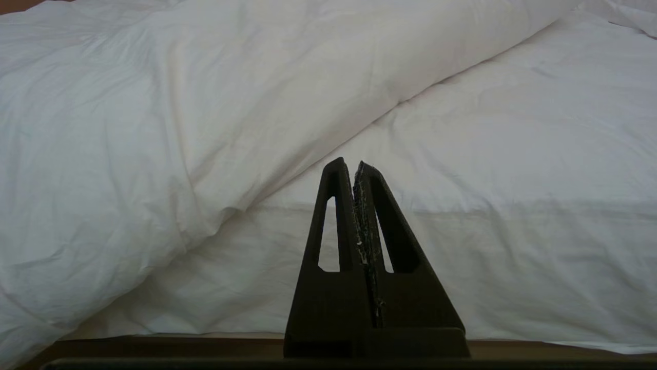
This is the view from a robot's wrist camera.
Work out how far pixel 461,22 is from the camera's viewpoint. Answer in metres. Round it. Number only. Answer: 0.48
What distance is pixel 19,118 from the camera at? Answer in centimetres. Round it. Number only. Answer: 31
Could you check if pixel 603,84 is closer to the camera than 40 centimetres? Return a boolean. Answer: false
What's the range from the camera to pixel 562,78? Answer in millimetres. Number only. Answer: 567
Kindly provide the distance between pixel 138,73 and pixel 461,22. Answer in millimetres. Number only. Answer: 432
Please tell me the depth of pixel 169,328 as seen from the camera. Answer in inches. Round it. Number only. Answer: 18
